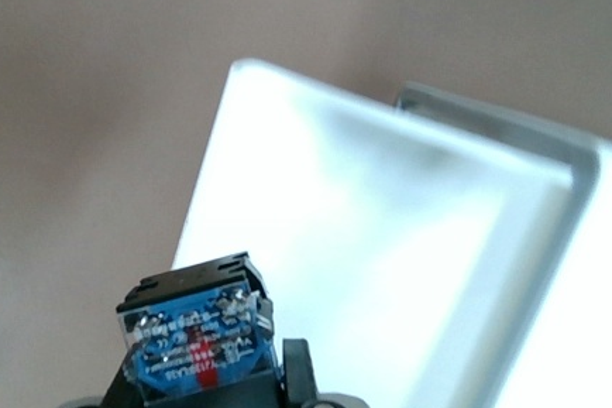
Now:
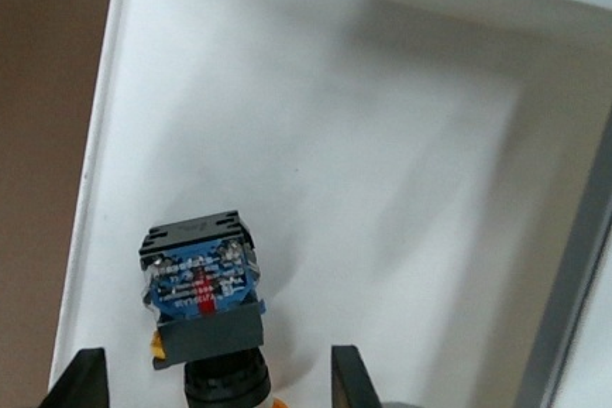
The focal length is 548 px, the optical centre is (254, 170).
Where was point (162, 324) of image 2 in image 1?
moved
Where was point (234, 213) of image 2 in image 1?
moved
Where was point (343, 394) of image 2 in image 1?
on the gripper
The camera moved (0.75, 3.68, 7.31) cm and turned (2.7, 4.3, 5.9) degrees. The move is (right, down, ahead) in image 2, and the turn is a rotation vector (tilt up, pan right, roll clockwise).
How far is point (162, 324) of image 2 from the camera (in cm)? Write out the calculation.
Match in image 1: it moved, so can't triangulate
Depth ≈ 17.5 cm
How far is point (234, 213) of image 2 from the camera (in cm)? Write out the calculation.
Match in image 1: it moved, so can't triangulate
Depth ≈ 19.9 cm
